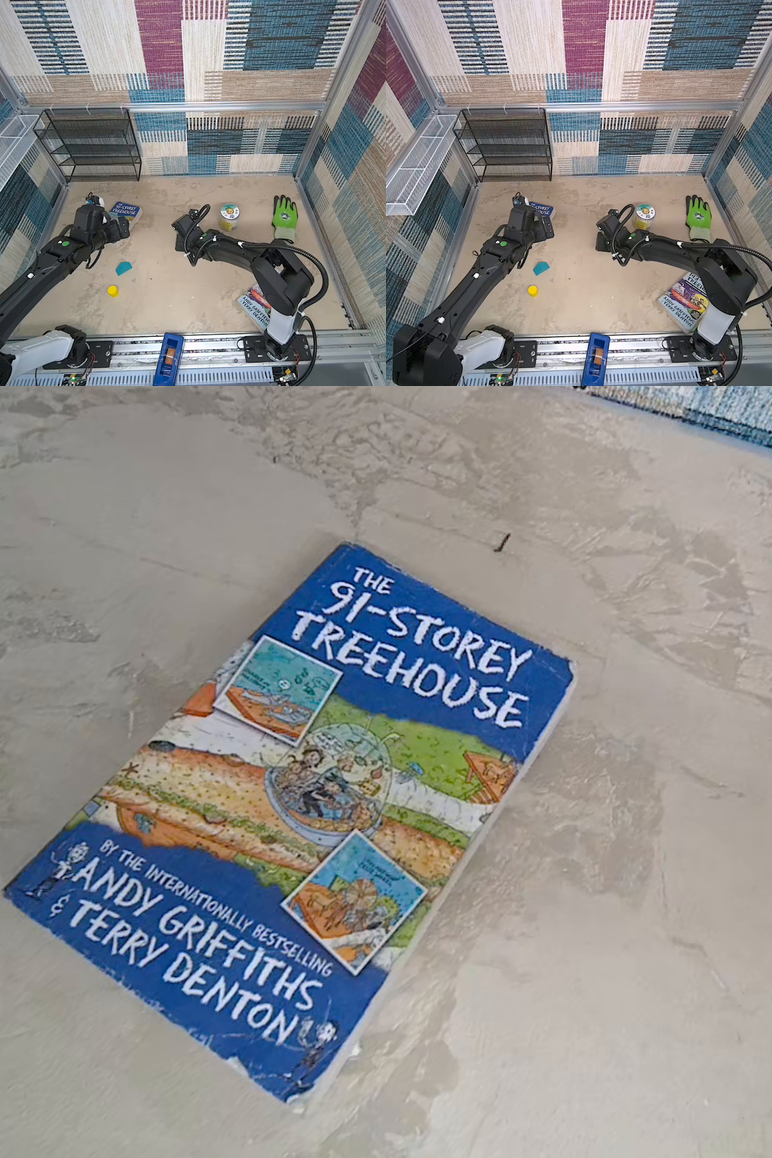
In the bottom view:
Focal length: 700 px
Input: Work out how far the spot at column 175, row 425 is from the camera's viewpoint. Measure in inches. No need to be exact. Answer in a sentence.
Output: Relative to the camera, the spot at column 175, row 425 sits at a depth of 16 in.
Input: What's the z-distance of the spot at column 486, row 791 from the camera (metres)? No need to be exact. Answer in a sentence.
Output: The spot at column 486, row 791 has a depth from the camera of 0.28 m.
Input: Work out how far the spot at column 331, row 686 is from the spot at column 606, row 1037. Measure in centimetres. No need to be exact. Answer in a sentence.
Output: The 3D distance between the spot at column 331, row 686 and the spot at column 606, row 1037 comes to 18 cm.
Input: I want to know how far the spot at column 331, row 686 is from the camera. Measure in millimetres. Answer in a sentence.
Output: Relative to the camera, the spot at column 331, row 686 sits at a depth of 311 mm.
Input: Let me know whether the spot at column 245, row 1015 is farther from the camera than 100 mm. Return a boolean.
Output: true
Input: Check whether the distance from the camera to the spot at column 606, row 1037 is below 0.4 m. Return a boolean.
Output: true
